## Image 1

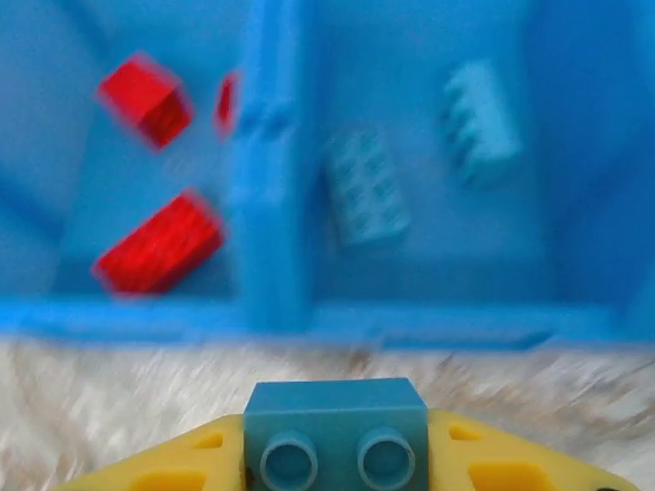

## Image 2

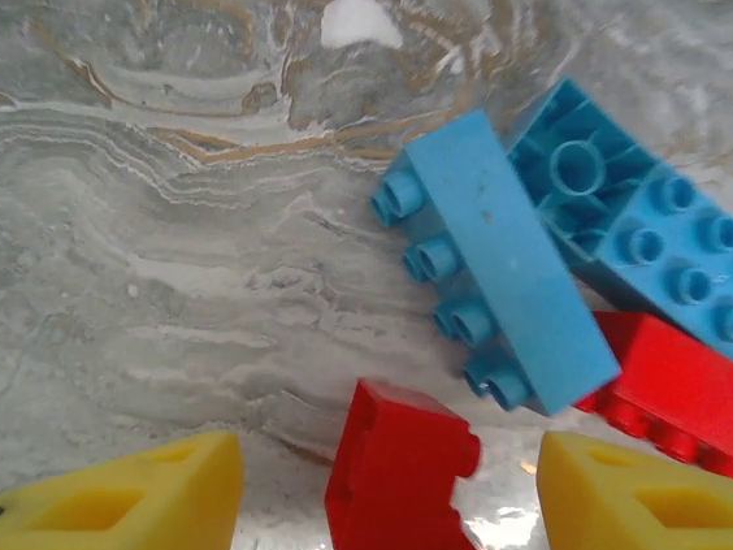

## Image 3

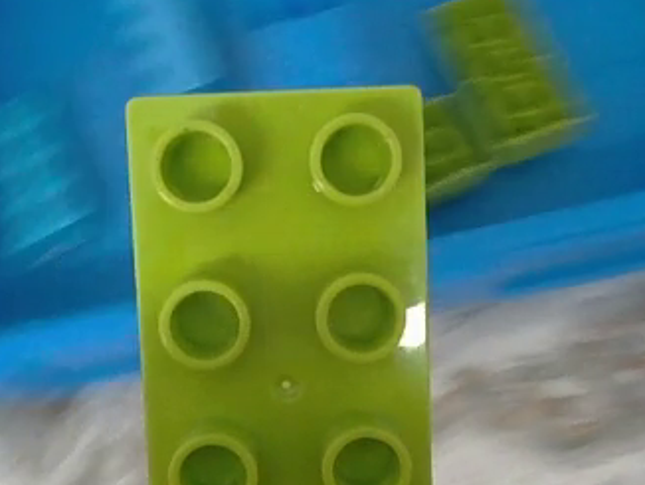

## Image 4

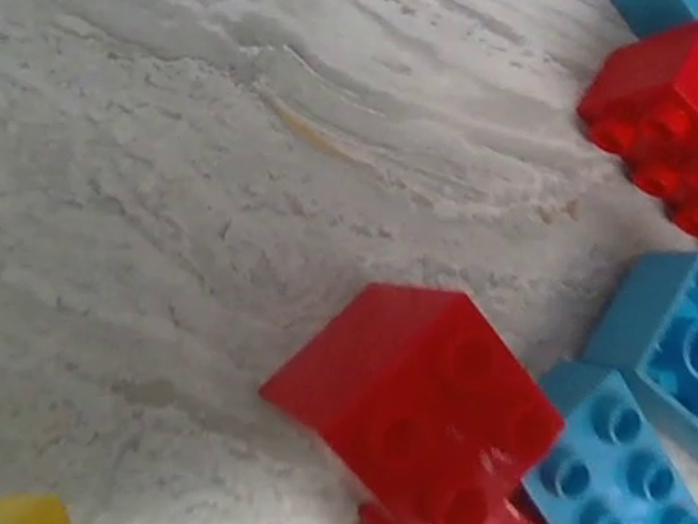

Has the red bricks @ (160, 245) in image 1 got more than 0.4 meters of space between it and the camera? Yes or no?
No.
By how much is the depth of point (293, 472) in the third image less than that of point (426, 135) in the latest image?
0.074 meters.
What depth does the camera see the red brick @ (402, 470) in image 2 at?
0.098 meters.
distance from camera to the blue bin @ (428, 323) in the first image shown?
0.200 meters.
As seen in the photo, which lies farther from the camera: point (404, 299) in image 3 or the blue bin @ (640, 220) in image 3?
The blue bin @ (640, 220) in image 3.
